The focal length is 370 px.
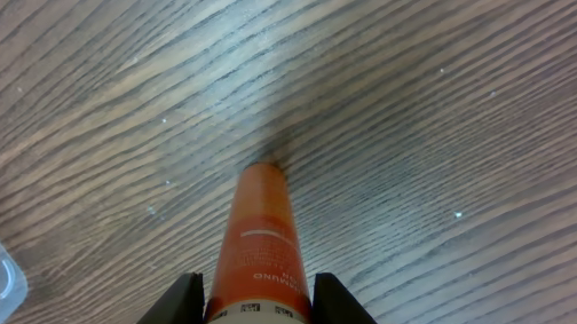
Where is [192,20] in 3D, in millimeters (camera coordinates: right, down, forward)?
(-47, -69, 176)

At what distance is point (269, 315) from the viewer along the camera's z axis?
72 mm

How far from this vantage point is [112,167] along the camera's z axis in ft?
0.656

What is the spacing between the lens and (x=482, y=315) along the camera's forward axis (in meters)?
0.228

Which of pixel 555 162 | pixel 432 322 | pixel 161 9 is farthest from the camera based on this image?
pixel 432 322

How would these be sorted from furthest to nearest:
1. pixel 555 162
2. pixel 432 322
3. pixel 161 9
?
pixel 432 322
pixel 555 162
pixel 161 9

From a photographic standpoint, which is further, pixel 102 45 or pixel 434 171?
pixel 434 171

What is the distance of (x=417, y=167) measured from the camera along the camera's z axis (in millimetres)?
199

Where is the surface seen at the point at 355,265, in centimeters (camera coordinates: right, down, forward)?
(3.8, 5.9, 21.8)

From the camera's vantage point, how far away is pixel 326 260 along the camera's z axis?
0.217 m

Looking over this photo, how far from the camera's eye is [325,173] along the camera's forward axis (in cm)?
20.1

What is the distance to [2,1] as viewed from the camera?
173 mm

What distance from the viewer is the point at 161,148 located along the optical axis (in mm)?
197

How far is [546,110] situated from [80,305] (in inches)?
11.33

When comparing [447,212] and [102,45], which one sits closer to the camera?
[102,45]

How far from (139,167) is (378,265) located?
146 millimetres

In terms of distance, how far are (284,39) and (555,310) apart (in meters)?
0.216

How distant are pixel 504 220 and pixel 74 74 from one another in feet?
0.788

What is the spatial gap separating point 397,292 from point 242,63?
158 millimetres

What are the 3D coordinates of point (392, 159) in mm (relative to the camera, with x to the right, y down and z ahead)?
(53, -1, 198)

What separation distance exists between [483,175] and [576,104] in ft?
0.170

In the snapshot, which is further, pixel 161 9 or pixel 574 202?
pixel 574 202

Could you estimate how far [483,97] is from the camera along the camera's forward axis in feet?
0.617
